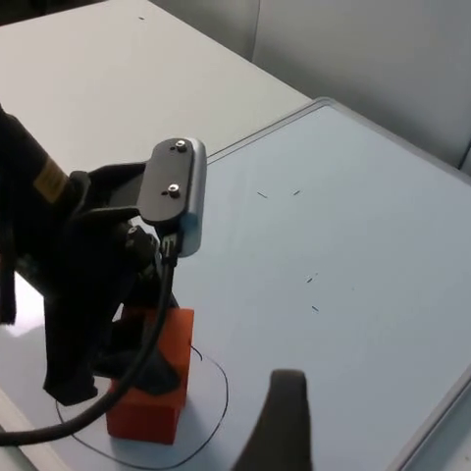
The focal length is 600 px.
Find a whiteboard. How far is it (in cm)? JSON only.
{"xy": [353, 265], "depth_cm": 62.2}
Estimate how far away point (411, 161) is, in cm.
77.3
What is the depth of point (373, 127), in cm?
82.1
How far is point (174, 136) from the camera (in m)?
0.75
